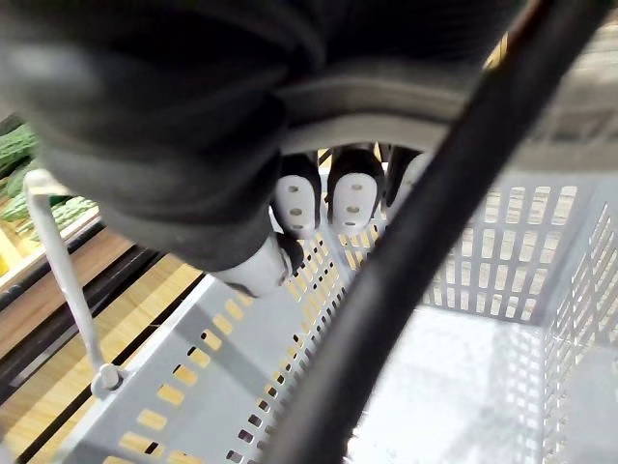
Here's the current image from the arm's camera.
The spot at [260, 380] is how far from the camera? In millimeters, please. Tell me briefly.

244 millimetres or so.

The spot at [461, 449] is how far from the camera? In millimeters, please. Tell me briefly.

252 millimetres or so.

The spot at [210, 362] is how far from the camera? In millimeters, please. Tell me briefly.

207 millimetres or so.

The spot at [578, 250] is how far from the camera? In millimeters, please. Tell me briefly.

228 millimetres or so.

